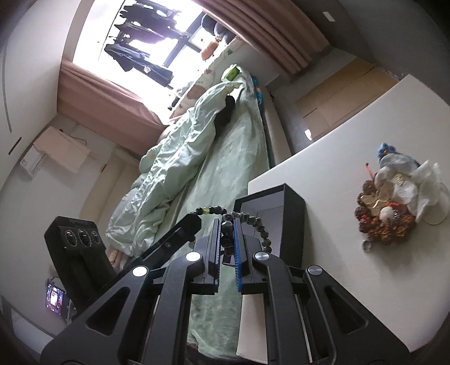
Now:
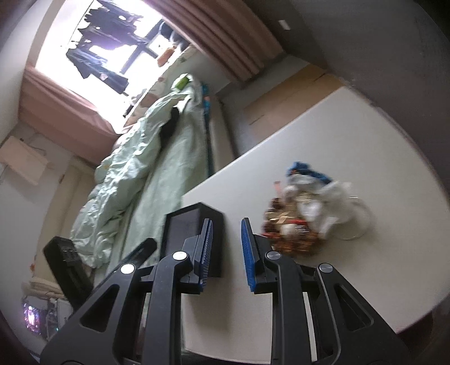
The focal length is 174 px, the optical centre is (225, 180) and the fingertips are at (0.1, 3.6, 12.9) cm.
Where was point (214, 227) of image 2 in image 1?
[296, 213]
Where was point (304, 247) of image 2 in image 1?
[399, 232]
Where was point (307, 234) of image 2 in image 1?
[402, 218]
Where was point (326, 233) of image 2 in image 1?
[418, 216]
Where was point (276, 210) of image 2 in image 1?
[369, 194]
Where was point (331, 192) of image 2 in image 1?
[422, 173]
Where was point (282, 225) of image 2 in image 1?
[379, 208]
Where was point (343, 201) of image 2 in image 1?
[433, 182]
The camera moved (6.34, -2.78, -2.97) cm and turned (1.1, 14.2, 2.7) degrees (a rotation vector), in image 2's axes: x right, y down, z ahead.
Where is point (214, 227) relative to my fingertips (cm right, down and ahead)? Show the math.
Same point in image 1: (296, 213)
Lens distortion: too large to triangulate
Estimated depth ~ 27.4 cm
Right of the camera ~ -1.8 cm
Down from the camera ~ 7.7 cm
From the fingertips = (right, down, depth) - fingertips = (-1.8, 7.7, 27.4) - (0.1, 3.6, 12.9) = (-1.9, 4.1, 14.5) cm
Would closing now pinch that exact spot? no
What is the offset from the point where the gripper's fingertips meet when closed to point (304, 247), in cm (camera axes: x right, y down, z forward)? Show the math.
Same point in image 1: (399, 232)
Lens distortion: too large to triangulate
Estimated depth ~ 17.1 cm
Right of the camera ~ 8.9 cm
Down from the camera ~ 7.6 cm
From the fingertips = (right, down, depth) - fingertips = (8.9, 7.6, 17.1) - (0.1, 3.6, 12.9) = (8.8, 4.0, 4.2) cm
Would closing now pinch that exact spot? no
